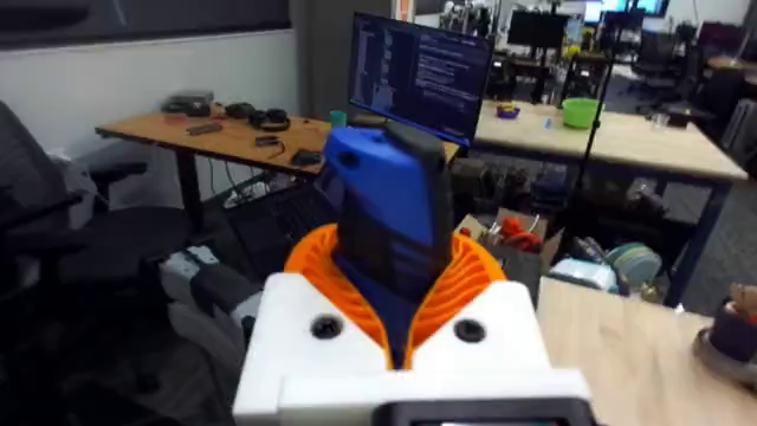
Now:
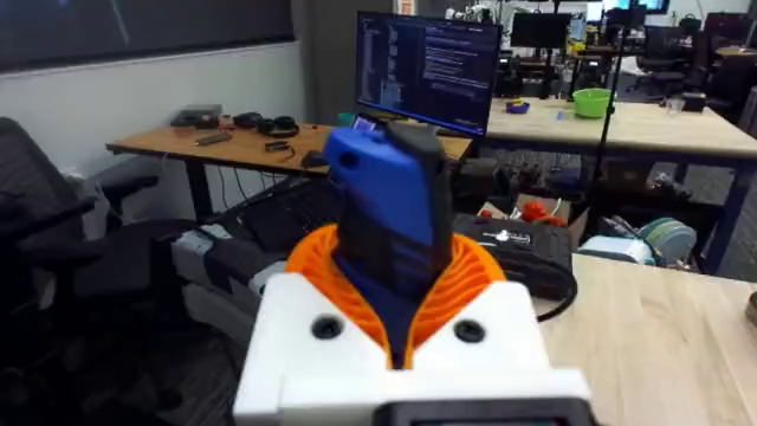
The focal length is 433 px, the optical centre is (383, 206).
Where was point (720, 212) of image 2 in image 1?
[692, 232]
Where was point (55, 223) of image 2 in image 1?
[42, 215]
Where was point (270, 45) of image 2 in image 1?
[265, 32]
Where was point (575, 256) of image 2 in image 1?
[544, 280]
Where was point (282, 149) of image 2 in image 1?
[272, 144]
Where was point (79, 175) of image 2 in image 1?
[66, 157]
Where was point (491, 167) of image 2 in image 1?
[479, 168]
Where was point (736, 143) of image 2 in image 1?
[714, 165]
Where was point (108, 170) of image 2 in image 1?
[96, 153]
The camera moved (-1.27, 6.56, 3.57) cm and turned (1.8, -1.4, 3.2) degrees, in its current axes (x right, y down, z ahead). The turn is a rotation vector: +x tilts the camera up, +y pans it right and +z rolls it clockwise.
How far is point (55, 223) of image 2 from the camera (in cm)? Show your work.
Match in image 1: (42, 215)
Lens distortion: small
Corrected for the turn = (42, 215) rotated by (-1.8, 1.4, -3.2) degrees = (60, 247)
Parallax in y = 247 - 223 = 24 px
Pixels from centre = 247 - 206 = 41 px
Depth = (focal length * move down - pixels from centre * move ahead) / parallax = (433 * 6.56 - 41 * 3.57) / 24 = (2840.48 - 146.37) / 24 = 2694.11 / 24 = 112.3 cm
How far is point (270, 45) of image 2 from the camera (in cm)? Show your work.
Match in image 1: (265, 32)
Lens distortion: small
Corrected for the turn = (265, 32) rotated by (-1.8, 1.4, -3.2) degrees = (269, 55)
Parallax in y = 55 - 45 = 10 px
Pixels from centre = 55 - 206 = -151 px
Depth = (focal length * move down - pixels from centre * move ahead) / parallax = (433 * 6.56 - (-151) * 3.57) / 10 = (2840.48 - (-539.07)) / 10 = 3379.55 / 10 = 338.0 cm
